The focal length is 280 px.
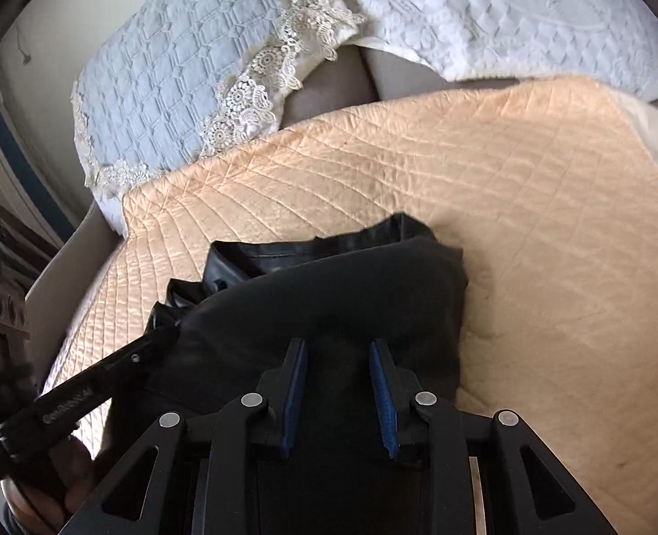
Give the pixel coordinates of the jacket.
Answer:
(338, 283)

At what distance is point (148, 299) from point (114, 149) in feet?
1.411

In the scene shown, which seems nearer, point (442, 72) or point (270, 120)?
point (442, 72)

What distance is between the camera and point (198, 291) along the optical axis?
218mm

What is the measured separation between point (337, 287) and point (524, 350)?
0.354 ft

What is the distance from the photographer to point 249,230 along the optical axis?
0.290m

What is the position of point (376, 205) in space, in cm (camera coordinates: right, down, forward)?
(4.4, -5.9, 25.5)

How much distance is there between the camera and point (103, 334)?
0.281m

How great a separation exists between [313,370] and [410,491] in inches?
2.64

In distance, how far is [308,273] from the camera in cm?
14.0

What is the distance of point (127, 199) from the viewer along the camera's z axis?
442 mm

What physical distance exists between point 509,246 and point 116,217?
0.780 meters

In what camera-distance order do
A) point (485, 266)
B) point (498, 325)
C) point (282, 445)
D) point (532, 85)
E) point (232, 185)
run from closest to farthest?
1. point (282, 445)
2. point (498, 325)
3. point (485, 266)
4. point (532, 85)
5. point (232, 185)

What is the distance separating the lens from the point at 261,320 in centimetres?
13.2

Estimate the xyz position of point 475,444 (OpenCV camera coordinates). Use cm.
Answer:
(4.3, 5.2, 6.0)

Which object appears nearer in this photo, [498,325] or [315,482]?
[315,482]

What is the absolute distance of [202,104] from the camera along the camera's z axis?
352 mm

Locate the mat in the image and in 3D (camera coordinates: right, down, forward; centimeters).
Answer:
(540,202), at (17.0, -5.5, 17.1)

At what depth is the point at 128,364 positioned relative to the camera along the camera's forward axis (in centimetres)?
11.7
